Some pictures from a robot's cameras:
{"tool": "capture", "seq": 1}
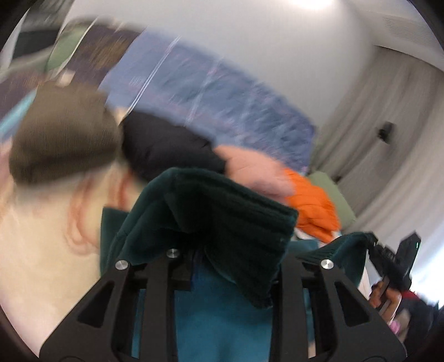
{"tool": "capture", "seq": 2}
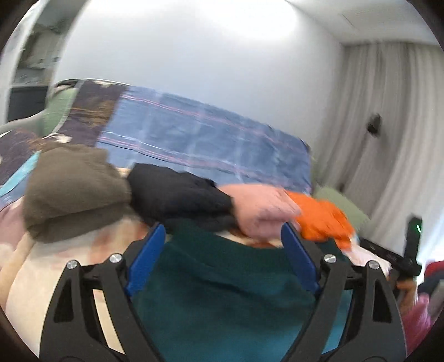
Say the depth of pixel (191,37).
The depth of pixel (191,37) is 0.956 m.
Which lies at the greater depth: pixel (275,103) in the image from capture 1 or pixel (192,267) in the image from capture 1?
Between pixel (275,103) in the image from capture 1 and pixel (192,267) in the image from capture 1, the one lying at greater depth is pixel (275,103) in the image from capture 1.
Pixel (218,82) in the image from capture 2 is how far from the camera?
Along the camera's viewing axis, pixel (218,82) in the image from capture 2 is 1.138 m out.
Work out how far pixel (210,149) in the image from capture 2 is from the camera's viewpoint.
The camera sees pixel (210,149) in the image from capture 2 at a depth of 1.033 m.
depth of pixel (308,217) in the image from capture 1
Measured from the camera, pixel (308,217) in the image from capture 1 is 0.470 m away.
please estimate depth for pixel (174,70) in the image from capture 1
The distance from the camera to pixel (174,70) in the image from capture 1 is 0.807 m.
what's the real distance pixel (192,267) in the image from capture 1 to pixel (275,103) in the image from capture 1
The segment joining pixel (192,267) in the image from capture 1 and pixel (275,103) in the image from capture 1 has a length of 1.236 m.
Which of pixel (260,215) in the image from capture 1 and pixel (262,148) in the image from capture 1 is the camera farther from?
Depth comparison of pixel (260,215) in the image from capture 1 and pixel (262,148) in the image from capture 1: the farther is pixel (262,148) in the image from capture 1.
